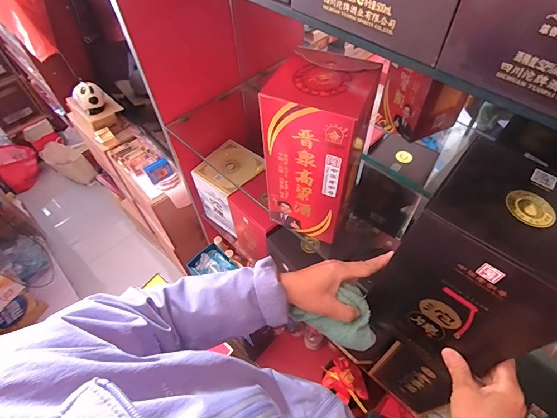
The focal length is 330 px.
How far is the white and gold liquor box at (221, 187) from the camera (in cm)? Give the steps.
Edge pixels: (239, 143), (207, 217)
Real size ≈ 24.1 cm
Size in pixels = √((239 − 207)² + (217 − 143)²) = 81 px
Depth = focal length × real size ÷ size in pixels = 330 × 24.1 ÷ 81 = 98.2 cm
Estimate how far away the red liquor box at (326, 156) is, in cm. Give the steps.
Edge pixels: (330, 52), (288, 228)
Real size ≈ 27.9 cm
Size in pixels = √((330 − 288)² + (228 − 52)²) = 181 px
Depth = focal length × real size ÷ size in pixels = 330 × 27.9 ÷ 181 = 50.9 cm
